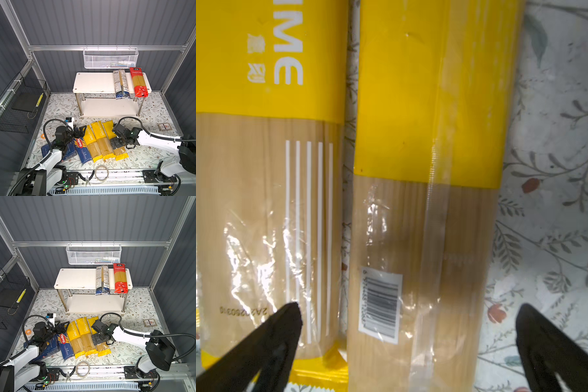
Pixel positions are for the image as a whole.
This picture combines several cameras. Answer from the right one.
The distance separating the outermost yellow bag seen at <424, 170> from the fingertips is 0.063 m.
